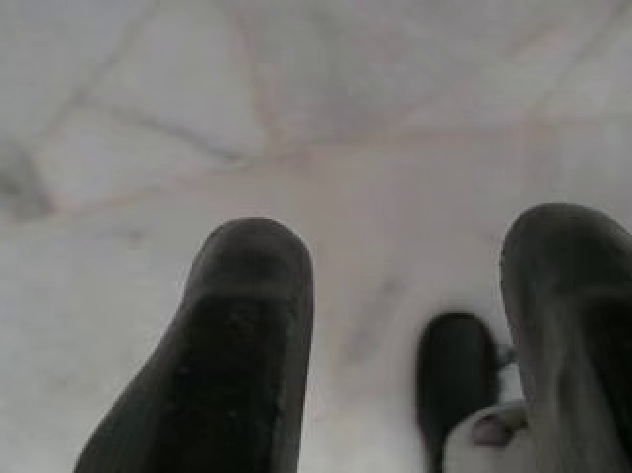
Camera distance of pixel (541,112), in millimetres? It's about 659 mm away.
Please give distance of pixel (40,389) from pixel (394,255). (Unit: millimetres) Around 321 mm.
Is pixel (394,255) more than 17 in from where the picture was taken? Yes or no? Yes.
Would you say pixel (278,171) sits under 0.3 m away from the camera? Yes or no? No.
